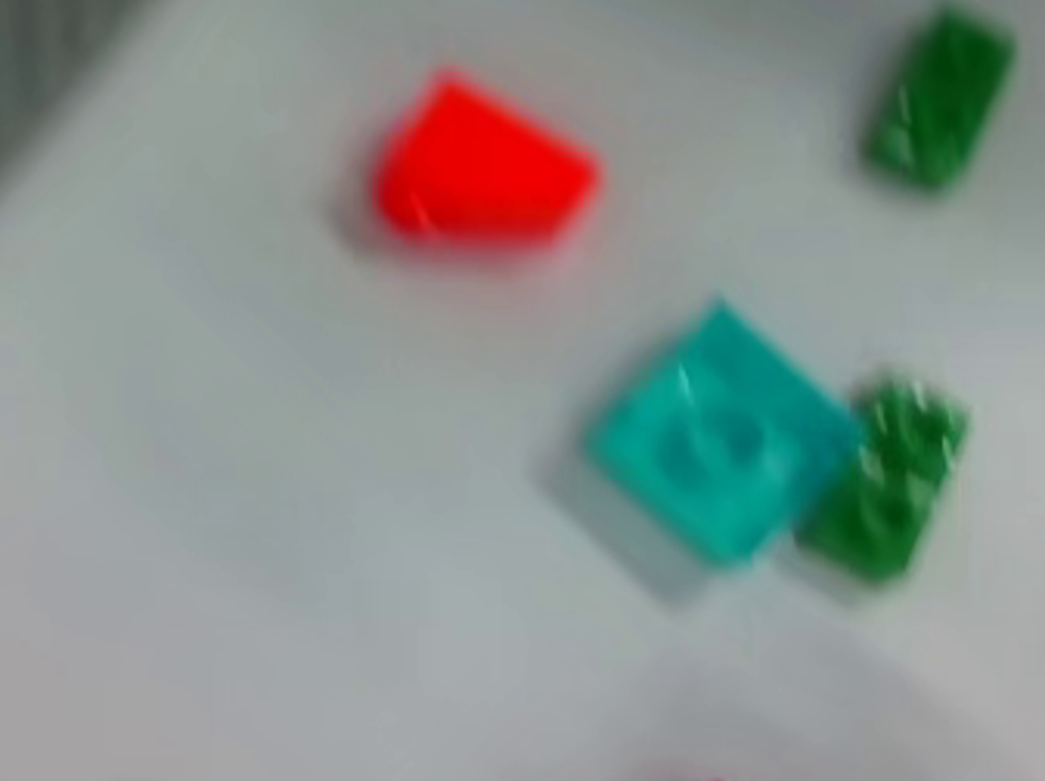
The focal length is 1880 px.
* **sensor-to-small red block at x=472, y=172 distance:** 30 centimetres
* **the small red block at x=472, y=172 grasp width:** 3 centimetres
